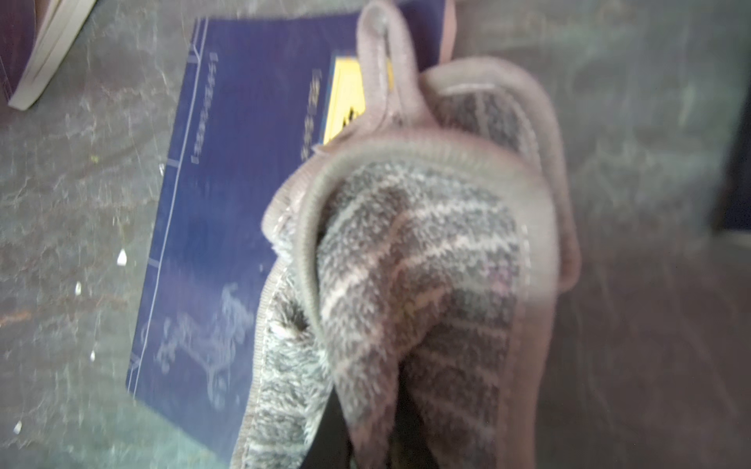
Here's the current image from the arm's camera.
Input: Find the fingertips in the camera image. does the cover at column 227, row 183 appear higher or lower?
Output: In the camera image, the cover at column 227, row 183 appears higher than the fingertips.
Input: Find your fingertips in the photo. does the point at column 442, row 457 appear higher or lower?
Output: In the photo, the point at column 442, row 457 appears lower than the fingertips.
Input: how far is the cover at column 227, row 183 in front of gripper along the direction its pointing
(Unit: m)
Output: Measured along the approach axis, the fingertips are short of the cover at column 227, row 183 by 0.06m.
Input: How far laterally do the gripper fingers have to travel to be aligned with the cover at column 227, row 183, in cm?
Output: The left-right offset of the cover at column 227, row 183 with respect to the end effector is 7cm to the left.
